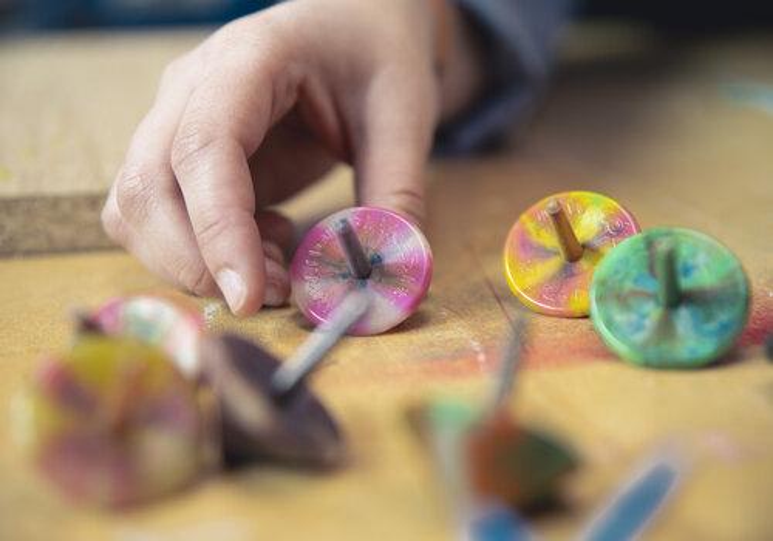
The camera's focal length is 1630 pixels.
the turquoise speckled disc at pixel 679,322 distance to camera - 39.8 centimeters.
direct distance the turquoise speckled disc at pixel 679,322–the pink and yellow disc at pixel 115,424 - 14.1 centimeters.
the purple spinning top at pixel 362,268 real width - 3.8 centimeters.
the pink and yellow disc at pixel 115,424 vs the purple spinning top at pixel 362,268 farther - The purple spinning top.
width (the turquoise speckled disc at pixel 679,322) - 3.9 centimeters.
